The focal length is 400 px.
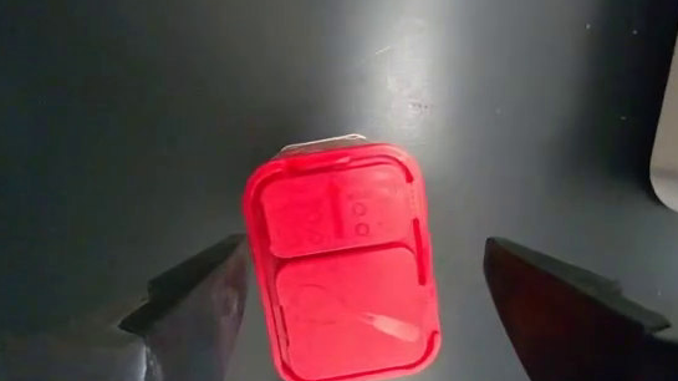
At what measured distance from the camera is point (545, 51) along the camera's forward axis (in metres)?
0.182

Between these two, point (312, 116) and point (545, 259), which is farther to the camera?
point (312, 116)

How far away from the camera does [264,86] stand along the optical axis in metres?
0.177

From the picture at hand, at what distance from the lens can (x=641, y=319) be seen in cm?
6.3

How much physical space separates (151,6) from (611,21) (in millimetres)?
204

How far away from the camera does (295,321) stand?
4.16 inches

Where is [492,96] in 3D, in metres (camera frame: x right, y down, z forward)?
(0.069, -0.043, 0.183)

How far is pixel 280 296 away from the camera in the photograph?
0.105m

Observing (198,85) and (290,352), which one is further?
(198,85)

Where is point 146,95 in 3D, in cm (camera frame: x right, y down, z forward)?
(-8.5, -4.2, 17.4)

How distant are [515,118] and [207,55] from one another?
141mm

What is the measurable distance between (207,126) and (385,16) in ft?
0.302

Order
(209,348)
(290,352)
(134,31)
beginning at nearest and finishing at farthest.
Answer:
(209,348) < (290,352) < (134,31)

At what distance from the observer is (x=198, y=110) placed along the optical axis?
177 mm

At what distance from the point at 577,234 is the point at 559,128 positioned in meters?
0.052

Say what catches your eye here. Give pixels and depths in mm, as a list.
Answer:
- red box (341, 279): 104 mm

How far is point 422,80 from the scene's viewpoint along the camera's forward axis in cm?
18.1

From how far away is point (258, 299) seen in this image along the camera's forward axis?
0.190 meters
